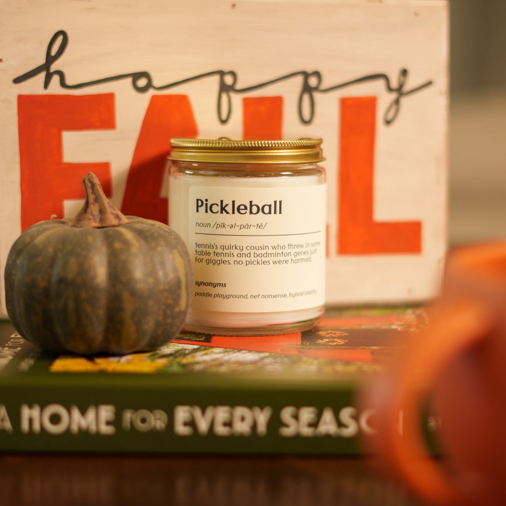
**Question:** Judging by the image, how wide do you think the pumpkin stem located at (97, 207) is?
**Answer:** 2.0 cm

**Question:** The glass candle jar located at (252, 233) to the gold metal lid located at (246, 151), how far?
Options: 9.5 cm | 3.8 cm | 6.0 cm | 2.4 cm
**Answer:** 3.8 cm

**Question:** How wide do my fingers need to spread to hold the green pumpkin located at (99, 280)?
Options: 21.1 cm | 7.9 cm | 12.9 cm | 34.4 cm
**Answer:** 7.9 cm

**Question:** Does the glass candle jar located at (252, 233) fit in 2.7 cm of space side to side?
Options: Yes | No
**Answer:** No

**Question:** Actual length of the gold metal lid located at (246, 151), please.
Options: 7.0 cm | 3.5 cm | 1.8 cm | 14.0 cm
**Answer:** 7.0 cm

